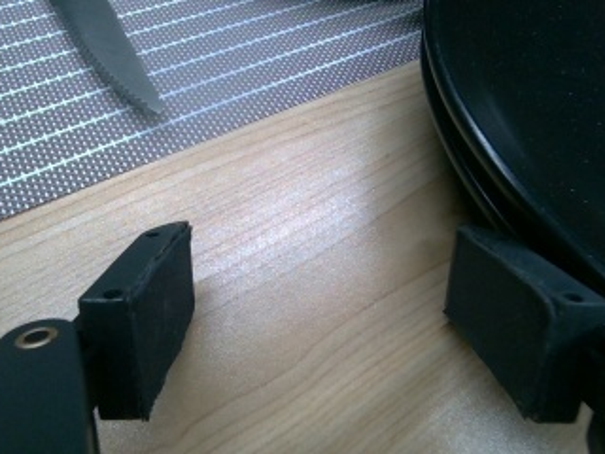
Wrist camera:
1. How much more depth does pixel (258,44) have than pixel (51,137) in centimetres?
3.5 centimetres
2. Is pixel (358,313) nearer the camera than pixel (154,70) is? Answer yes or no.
Yes
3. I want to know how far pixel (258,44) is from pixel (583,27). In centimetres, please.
11.7 centimetres
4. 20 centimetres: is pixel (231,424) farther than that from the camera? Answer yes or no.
No
